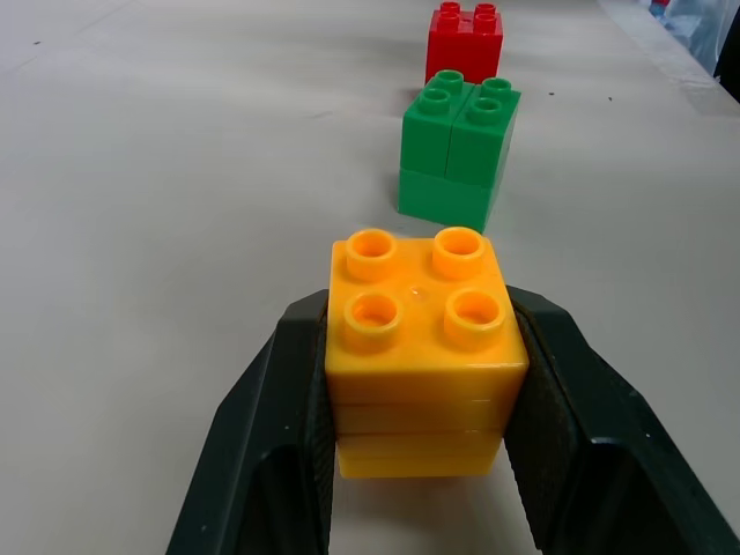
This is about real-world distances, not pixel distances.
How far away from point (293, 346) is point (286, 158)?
131mm

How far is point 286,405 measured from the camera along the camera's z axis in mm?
63

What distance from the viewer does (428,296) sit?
82 mm

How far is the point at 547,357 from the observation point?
7.0 centimetres

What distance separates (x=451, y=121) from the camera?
0.139 meters

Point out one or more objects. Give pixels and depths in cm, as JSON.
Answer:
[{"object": "yellow-orange studded plastic brick cube", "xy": [424, 353], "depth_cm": 7.2}]

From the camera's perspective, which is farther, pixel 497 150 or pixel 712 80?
pixel 712 80

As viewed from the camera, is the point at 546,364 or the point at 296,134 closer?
the point at 546,364

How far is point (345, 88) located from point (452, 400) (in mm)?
198

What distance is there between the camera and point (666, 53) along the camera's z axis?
275 millimetres

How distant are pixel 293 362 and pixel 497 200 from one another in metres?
0.121

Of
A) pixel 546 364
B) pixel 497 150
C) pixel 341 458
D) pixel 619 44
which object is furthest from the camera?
pixel 619 44

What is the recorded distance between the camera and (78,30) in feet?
0.974

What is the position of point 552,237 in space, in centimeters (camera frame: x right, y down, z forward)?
(6.0, -1.3, 15.3)

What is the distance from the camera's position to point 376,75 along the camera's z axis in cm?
24.4

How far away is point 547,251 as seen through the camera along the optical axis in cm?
14.9

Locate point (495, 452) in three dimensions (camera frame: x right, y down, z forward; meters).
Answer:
(0.025, 0.035, 0.091)
